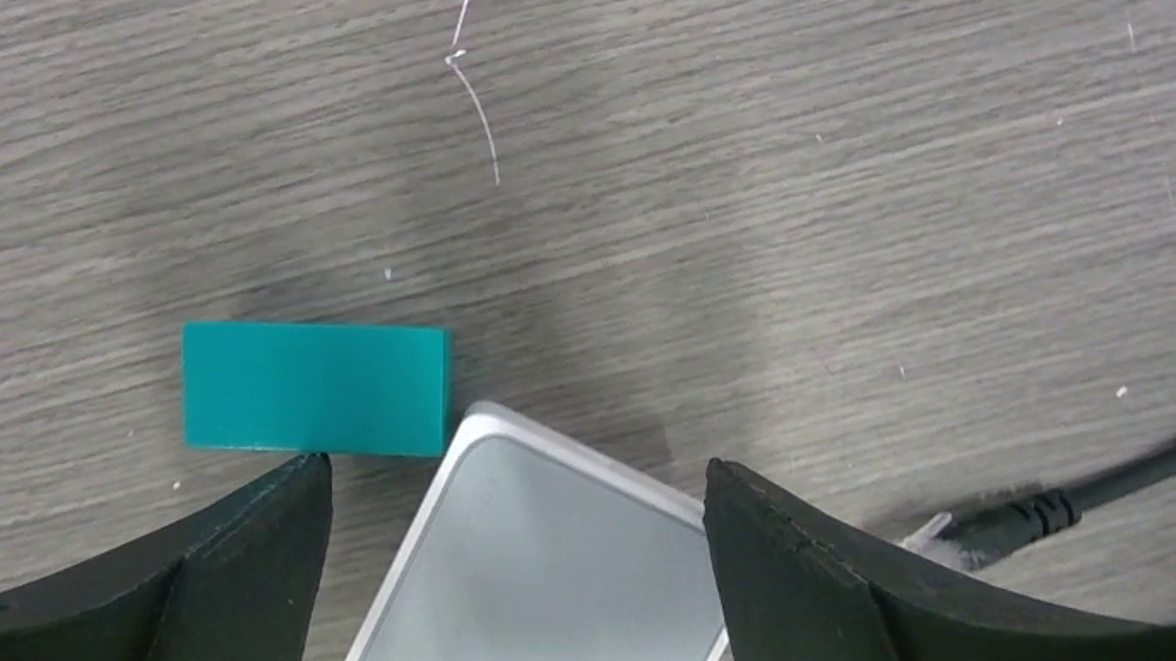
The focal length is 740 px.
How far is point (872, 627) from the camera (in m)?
0.077
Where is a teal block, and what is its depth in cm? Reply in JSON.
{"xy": [295, 387], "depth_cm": 14.0}
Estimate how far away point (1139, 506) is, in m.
0.173
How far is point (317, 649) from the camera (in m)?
0.171
